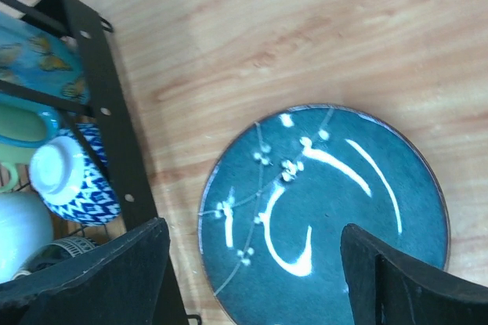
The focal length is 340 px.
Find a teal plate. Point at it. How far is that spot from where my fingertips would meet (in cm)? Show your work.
Where the fingertips would meet: at (253, 226), depth ≈ 14.9 cm
Teal plate: at (319, 171), depth ≈ 29.4 cm
Forward = object depth - fingertip depth = 29.4 - 14.9 = 14.5 cm
Right of the fingertips ≈ 5.2 cm
Down from the fingertips ≈ -3.0 cm
Distance = sqrt(forward^2 + right^2 + down^2) = sqrt(14.5^2 + 5.2^2 + (-3.0)^2) = 15.7 cm
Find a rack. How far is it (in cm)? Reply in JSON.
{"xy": [63, 17], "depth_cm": 35.9}
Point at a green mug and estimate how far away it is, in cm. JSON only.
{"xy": [12, 121], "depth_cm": 34.7}
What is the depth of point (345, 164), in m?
0.283
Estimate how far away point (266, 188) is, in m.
0.311
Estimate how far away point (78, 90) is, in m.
0.365
